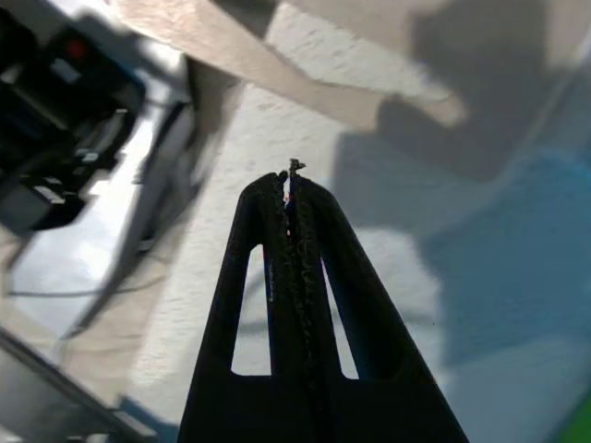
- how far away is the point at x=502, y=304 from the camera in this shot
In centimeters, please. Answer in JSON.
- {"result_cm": 40}
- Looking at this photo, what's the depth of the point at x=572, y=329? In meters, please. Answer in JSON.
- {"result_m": 0.41}
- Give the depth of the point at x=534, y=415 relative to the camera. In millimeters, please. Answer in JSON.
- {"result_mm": 436}
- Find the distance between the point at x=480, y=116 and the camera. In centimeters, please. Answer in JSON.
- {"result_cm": 36}
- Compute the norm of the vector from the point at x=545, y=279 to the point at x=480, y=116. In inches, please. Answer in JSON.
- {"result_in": 5}
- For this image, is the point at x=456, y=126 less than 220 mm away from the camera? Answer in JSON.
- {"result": false}
